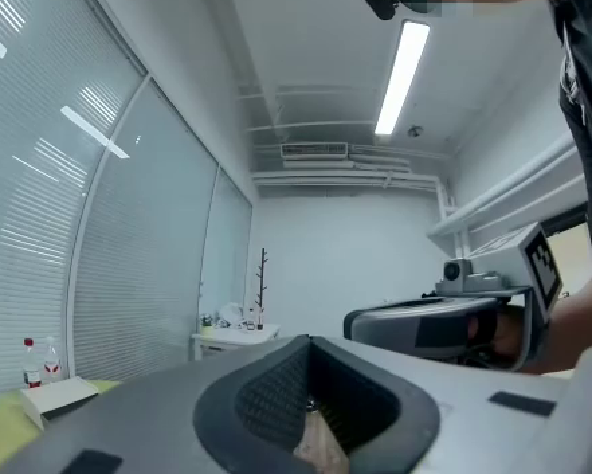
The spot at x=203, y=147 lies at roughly 171 cm from the camera.
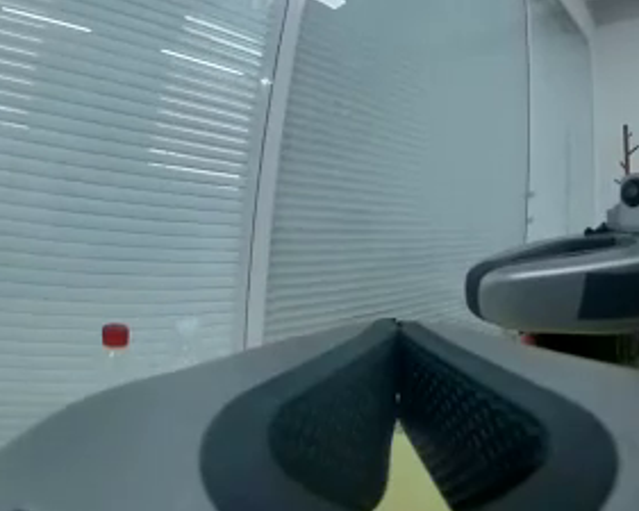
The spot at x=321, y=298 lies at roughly 78 cm from the camera.
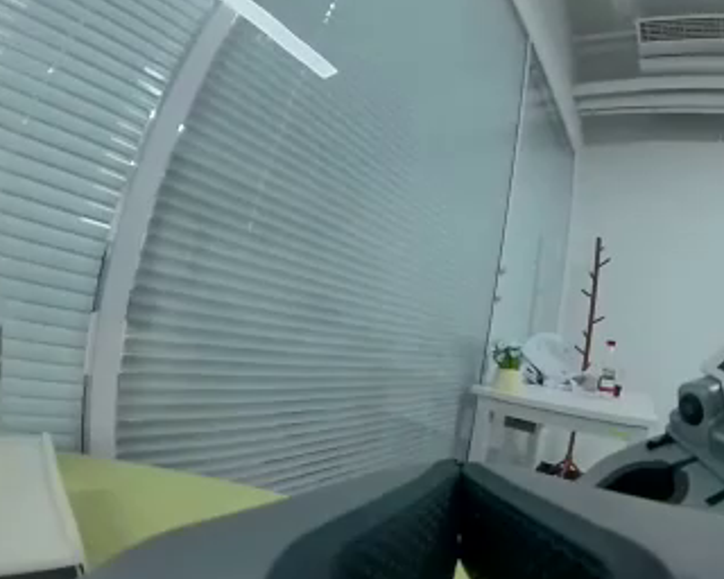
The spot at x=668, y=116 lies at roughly 165 cm from the camera.
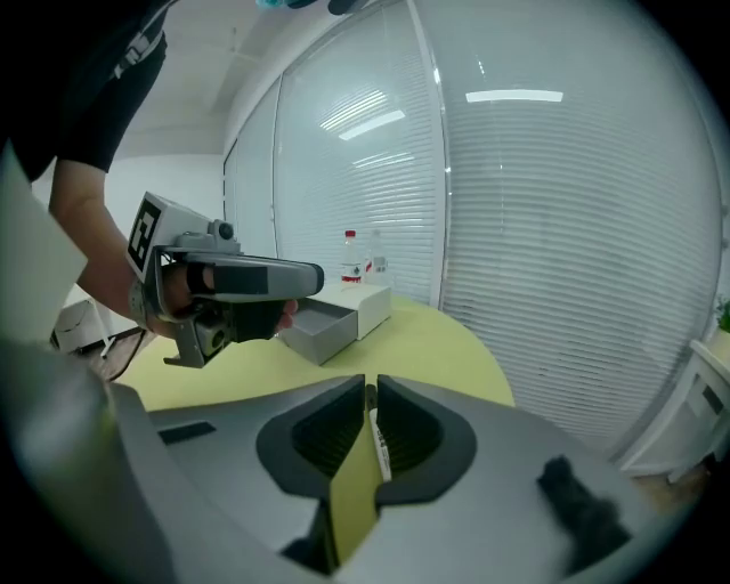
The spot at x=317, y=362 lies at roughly 28 cm from the camera.
